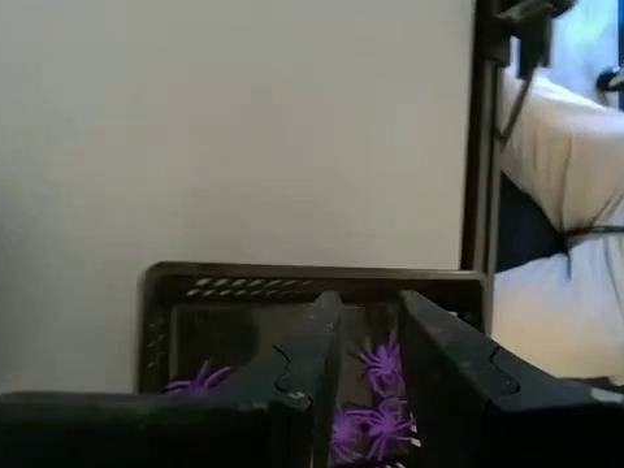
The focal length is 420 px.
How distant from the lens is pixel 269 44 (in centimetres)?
22.4

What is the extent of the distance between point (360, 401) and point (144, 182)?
149 mm

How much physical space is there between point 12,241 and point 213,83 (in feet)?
0.37

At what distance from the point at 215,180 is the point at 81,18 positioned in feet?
0.29

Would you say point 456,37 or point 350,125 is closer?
point 350,125

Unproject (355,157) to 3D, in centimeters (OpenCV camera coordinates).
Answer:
(2.5, -4.3, 23.9)

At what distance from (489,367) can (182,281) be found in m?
0.14

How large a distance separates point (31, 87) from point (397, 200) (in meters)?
0.18

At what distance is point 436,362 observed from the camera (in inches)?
2.92

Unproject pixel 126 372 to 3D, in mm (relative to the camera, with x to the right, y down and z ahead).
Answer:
(-77, 57, 174)

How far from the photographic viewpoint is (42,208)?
16.9 cm

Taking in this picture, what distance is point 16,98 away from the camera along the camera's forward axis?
17.0 centimetres

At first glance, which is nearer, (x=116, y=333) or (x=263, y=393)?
(x=263, y=393)

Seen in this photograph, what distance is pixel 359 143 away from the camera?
0.793 feet

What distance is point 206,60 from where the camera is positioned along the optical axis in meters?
0.21

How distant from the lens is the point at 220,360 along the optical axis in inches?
7.44

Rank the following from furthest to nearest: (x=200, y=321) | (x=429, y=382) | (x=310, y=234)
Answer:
1. (x=310, y=234)
2. (x=200, y=321)
3. (x=429, y=382)

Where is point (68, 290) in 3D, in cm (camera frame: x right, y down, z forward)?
(-9.8, 2.3, 16.9)

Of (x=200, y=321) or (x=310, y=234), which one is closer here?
(x=200, y=321)

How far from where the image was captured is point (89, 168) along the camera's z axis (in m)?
0.18

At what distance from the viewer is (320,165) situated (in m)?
0.23

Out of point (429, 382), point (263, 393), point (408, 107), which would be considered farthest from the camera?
point (408, 107)

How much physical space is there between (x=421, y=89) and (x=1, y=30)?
219 millimetres
